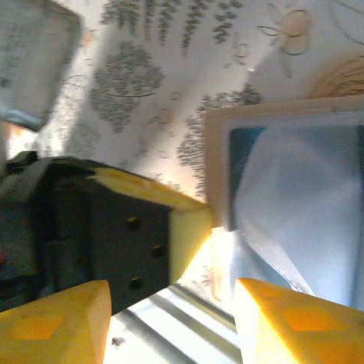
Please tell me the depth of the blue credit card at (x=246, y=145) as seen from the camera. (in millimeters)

140 millimeters

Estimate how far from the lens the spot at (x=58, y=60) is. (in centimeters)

9.6 centimeters

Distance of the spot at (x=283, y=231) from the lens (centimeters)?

12.7 centimeters

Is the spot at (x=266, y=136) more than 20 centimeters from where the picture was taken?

no

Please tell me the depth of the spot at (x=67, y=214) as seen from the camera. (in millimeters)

112 millimeters

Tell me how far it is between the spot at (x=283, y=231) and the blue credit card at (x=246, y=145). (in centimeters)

4.2 centimeters

